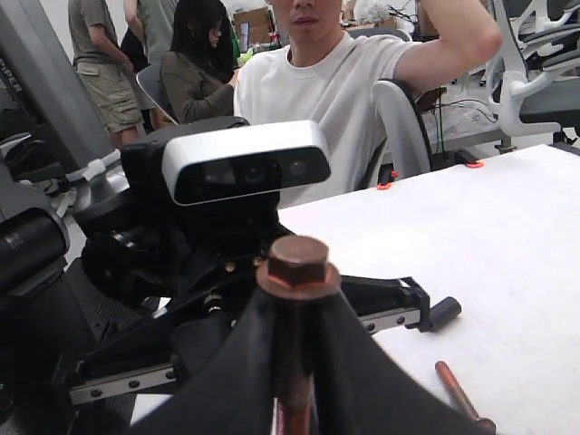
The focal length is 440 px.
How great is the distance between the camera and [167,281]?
259 millimetres

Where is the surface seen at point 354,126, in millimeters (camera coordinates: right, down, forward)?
(101, -121, 742)

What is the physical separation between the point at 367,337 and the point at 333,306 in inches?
0.46

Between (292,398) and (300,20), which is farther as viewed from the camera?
(300,20)

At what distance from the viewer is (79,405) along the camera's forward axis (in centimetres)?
17.7

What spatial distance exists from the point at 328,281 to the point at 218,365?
0.03 m

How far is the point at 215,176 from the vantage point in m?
0.18

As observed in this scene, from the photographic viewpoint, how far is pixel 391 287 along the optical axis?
0.20 meters

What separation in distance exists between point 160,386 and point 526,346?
0.28 m

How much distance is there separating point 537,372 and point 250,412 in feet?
1.07

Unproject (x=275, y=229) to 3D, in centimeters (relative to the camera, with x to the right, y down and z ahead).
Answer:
(-0.9, 1.5, 21.5)

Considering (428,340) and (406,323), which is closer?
(406,323)

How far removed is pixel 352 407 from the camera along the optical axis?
0.07 m

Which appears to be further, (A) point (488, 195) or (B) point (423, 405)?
(A) point (488, 195)

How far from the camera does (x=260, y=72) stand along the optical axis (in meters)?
0.84

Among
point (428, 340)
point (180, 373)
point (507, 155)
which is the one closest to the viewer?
point (180, 373)

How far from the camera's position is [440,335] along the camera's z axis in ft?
1.21

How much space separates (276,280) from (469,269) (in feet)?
1.29

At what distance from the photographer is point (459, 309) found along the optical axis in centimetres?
37.3

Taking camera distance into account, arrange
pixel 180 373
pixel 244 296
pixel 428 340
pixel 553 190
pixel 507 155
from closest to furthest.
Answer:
pixel 180 373
pixel 244 296
pixel 428 340
pixel 553 190
pixel 507 155

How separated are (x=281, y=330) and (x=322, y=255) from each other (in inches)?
0.70

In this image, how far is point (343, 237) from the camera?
54.6 cm

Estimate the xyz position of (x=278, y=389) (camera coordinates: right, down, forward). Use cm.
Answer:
(-0.4, 4.2, 9.7)
